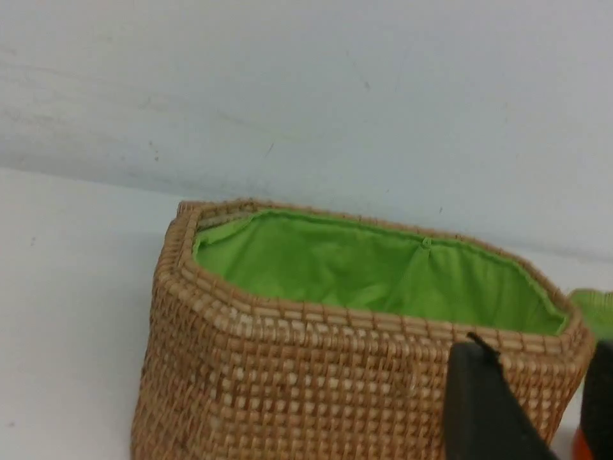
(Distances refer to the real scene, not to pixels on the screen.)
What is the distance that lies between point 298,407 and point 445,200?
0.53m

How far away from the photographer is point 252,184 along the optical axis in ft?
2.45

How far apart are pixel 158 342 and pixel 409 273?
226mm

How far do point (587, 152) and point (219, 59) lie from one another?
49.1cm

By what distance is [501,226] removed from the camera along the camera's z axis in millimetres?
810

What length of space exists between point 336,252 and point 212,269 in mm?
99

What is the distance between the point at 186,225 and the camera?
356 millimetres

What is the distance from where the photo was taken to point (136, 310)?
1.640ft

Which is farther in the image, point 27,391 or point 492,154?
point 492,154

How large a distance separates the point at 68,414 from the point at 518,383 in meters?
0.28

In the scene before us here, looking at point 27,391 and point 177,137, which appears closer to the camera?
point 27,391

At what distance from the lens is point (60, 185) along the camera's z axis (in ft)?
2.36

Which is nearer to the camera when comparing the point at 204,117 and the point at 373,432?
the point at 373,432

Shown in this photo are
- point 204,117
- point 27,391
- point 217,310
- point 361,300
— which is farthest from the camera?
point 204,117

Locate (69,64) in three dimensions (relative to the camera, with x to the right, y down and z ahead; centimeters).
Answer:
(-26.7, -18.7, 66.1)

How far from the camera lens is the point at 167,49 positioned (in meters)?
0.66

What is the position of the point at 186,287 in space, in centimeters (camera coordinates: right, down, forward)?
(-6.1, 2.9, 29.3)

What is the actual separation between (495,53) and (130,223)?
1.545 feet

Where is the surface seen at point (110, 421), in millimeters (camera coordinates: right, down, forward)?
(-127, 124, 375)

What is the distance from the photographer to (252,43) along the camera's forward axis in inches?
25.86

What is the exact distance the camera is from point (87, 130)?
69.7 centimetres

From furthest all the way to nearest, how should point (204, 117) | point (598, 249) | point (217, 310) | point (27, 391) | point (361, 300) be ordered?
point (598, 249), point (204, 117), point (361, 300), point (27, 391), point (217, 310)

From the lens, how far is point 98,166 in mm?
718
